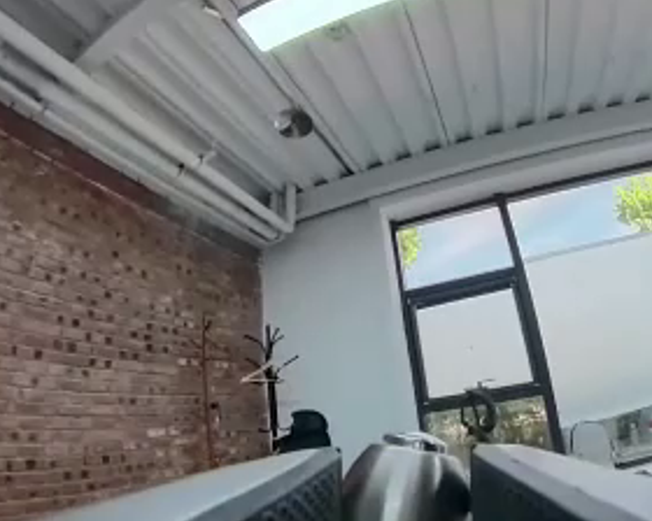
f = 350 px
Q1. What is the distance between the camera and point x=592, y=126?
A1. Around 6.7 ft.

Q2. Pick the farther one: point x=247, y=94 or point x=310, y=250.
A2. That would be point x=310, y=250.

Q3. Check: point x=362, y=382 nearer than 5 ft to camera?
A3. No

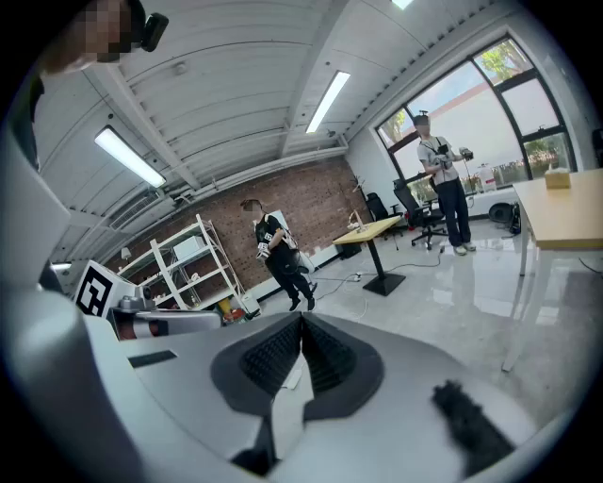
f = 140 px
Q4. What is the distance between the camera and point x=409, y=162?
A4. Around 8.3 ft.

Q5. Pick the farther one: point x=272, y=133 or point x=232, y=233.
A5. That would be point x=232, y=233.

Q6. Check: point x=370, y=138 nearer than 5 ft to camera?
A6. No

